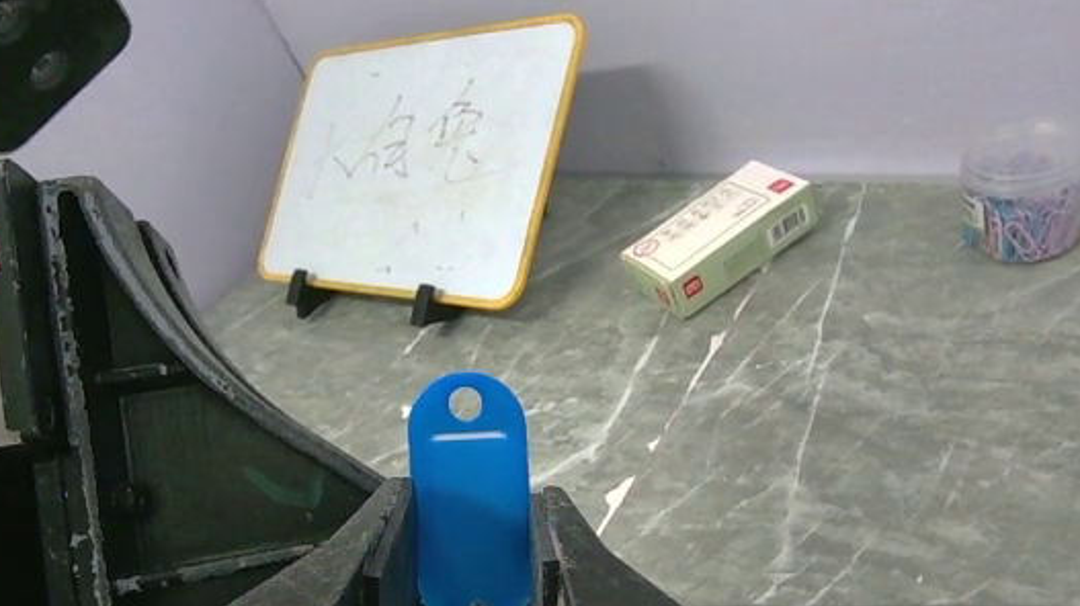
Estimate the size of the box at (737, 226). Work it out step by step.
Real span ≈ 11.8 cm
Edge pixels: (644, 292), (804, 180)
Span in pixels = sqrt((804 - 644)^2 + (292 - 180)^2) = 195 px
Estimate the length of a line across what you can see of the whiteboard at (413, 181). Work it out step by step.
Real span ≈ 21.1 cm
Edge pixels: (386, 295), (450, 33)
Span in pixels = sqrt((450 - 386)^2 + (295 - 33)^2) = 270 px
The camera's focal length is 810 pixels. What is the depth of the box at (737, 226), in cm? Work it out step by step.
Distance from the camera = focal length * real span / span in pixels = 810 * 11.8 / 195 = 49.0 cm
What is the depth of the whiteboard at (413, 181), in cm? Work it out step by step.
Distance from the camera = focal length * real span / span in pixels = 810 * 21.1 / 270 = 63.3 cm
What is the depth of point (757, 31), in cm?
53.3
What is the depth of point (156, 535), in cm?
15.4
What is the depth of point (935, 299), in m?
0.44
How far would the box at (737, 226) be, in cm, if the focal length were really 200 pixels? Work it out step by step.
Distance from the camera = focal length * real span / span in pixels = 200 * 11.8 / 195 = 12.1 cm
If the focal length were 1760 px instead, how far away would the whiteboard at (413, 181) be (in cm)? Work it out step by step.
Distance from the camera = focal length * real span / span in pixels = 1760 * 21.1 / 270 = 137.5 cm
